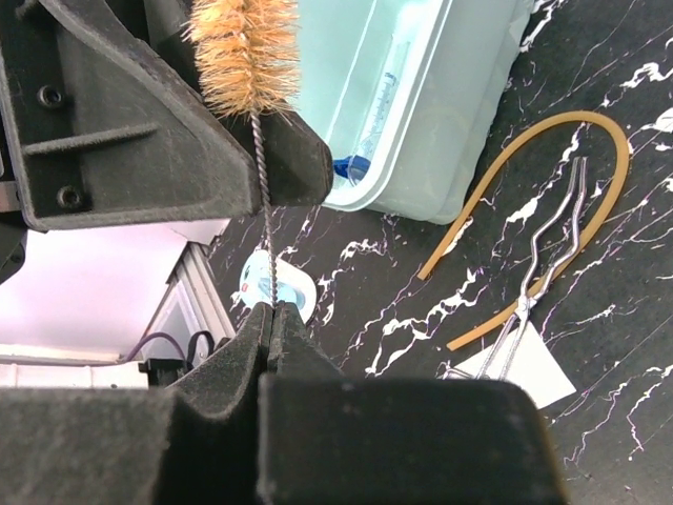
1. More than 17 cm between the camera and point column 1, row 27? (yes/no)
No
2. the depth at point column 166, row 27 in centimeters? No need to be exact.
14 cm
3. Quick one: depth of point column 500, row 370 in centimeters? No need to be exact.
37 cm
4. Could you tell me how far apart point column 194, row 202 and point column 617, row 370 really are in centimeters? No need to be exact.
32 cm
5. Point column 617, row 370 closer than point column 194, row 202? (yes/no)
No
6. How far would I have to move to get from point column 1, row 27 to point column 166, row 27 in a straight line in centimeters? No need to be exact.
5 cm
7. For my depth test, please say which of point column 333, row 357 and point column 5, row 217 is the farther object.
Point column 333, row 357
8. Compute the norm of the vector from point column 500, row 370 to point column 333, row 357. I need it in centimeters. No need to be exact.
18 cm
